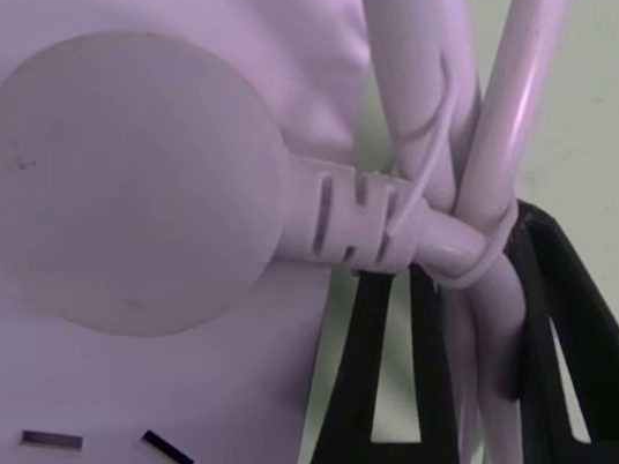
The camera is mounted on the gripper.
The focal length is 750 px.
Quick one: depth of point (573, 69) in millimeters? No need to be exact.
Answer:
141 mm or so.
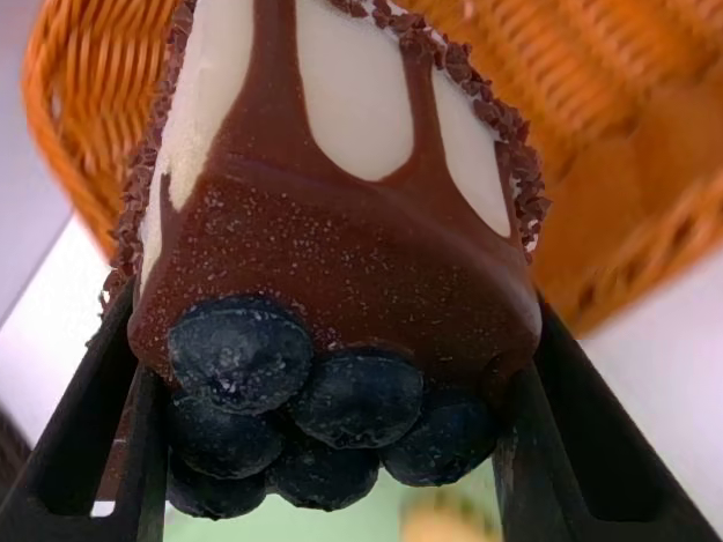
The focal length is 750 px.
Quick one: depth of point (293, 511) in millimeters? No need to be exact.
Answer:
361 mm or so.
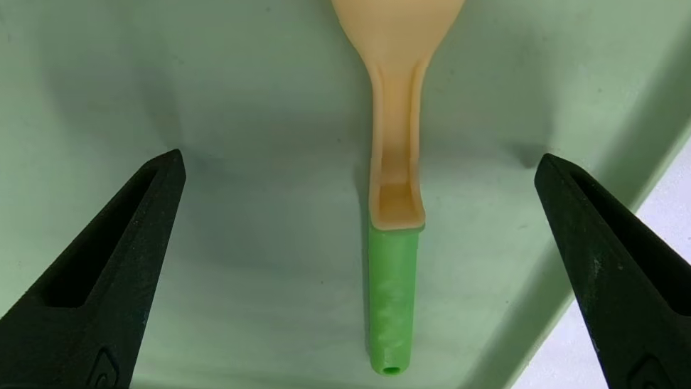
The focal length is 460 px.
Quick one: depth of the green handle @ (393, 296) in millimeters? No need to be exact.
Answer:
145 mm or so.
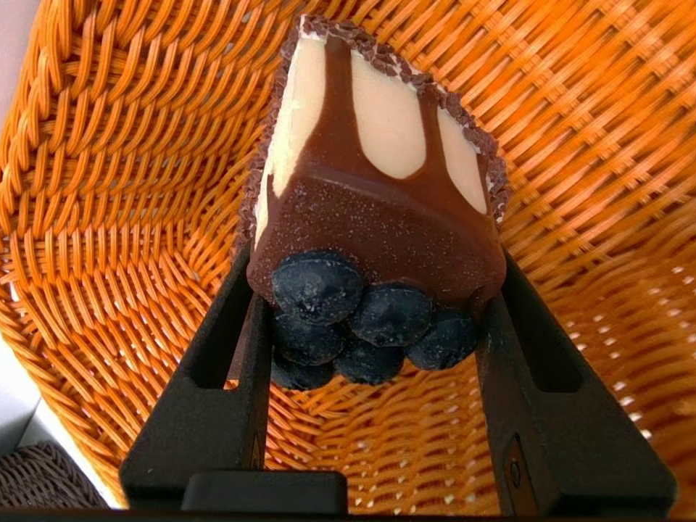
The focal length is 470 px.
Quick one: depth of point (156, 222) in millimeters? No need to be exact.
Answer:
221 mm or so.
